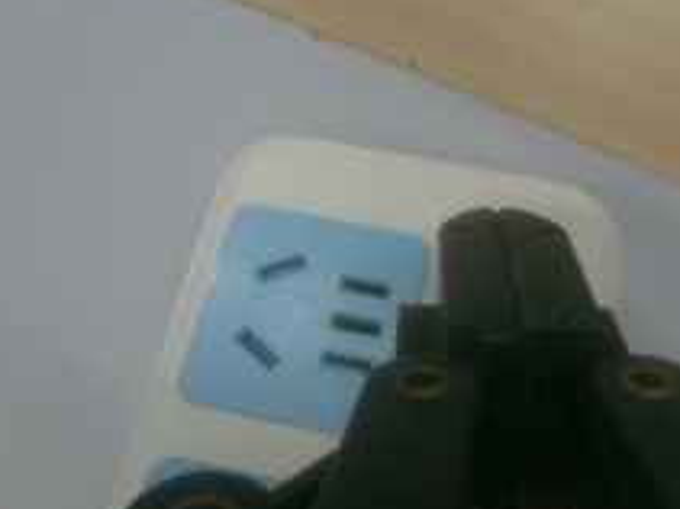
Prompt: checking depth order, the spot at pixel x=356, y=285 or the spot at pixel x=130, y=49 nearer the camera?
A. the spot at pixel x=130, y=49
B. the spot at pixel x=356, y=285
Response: B

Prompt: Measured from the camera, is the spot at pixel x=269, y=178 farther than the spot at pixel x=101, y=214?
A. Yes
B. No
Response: B

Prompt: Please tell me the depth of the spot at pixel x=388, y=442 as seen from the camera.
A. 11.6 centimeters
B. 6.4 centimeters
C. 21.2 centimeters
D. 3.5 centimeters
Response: B

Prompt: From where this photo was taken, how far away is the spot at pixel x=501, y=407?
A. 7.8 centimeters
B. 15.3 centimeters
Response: A

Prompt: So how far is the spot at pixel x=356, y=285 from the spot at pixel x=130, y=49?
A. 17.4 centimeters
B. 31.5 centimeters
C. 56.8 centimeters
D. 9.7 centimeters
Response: D

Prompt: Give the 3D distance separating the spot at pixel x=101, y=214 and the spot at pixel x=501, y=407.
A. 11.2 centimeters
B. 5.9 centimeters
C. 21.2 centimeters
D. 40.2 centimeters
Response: A

